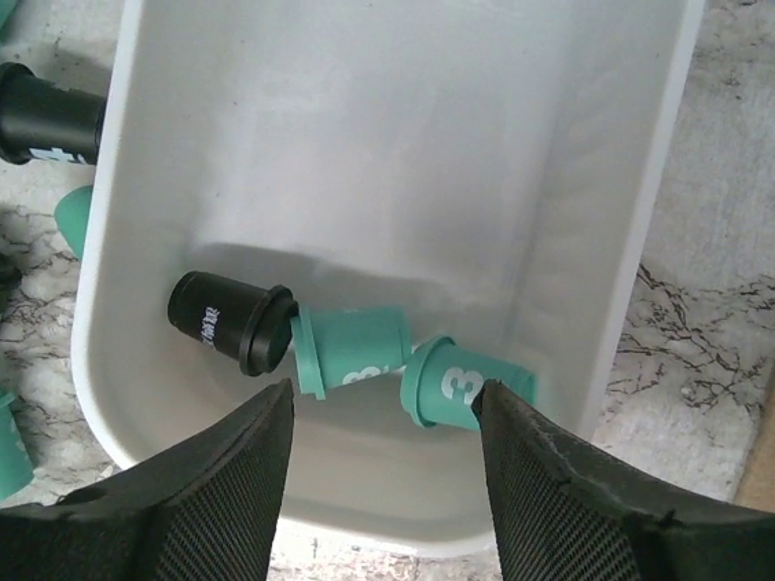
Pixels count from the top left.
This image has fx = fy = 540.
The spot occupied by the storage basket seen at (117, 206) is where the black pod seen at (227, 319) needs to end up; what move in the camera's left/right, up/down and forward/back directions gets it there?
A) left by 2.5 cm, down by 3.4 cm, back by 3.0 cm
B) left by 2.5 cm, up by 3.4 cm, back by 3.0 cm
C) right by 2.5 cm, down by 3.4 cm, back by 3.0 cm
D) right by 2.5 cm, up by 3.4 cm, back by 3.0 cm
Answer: B)
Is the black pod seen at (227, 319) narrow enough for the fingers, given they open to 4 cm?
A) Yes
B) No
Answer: A)
